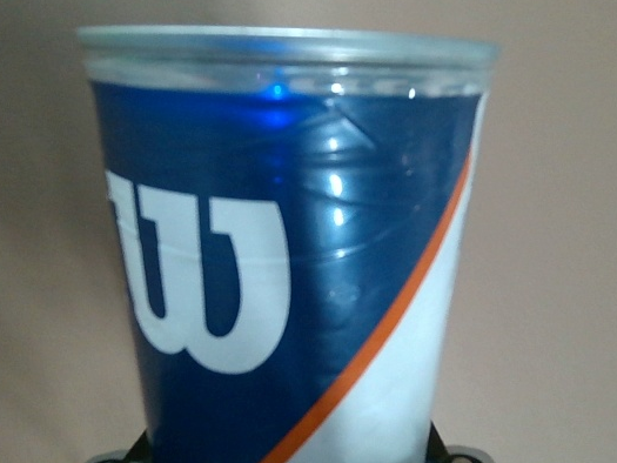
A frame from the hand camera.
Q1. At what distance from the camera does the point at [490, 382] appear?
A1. about 24.4 centimetres

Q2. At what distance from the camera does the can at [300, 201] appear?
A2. about 9.0 centimetres

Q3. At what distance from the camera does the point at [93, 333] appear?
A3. about 21.7 centimetres

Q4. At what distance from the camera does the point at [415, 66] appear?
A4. about 16.3 centimetres

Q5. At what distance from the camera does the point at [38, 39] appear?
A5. about 20.6 centimetres

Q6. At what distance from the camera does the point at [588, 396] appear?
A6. about 25.3 centimetres

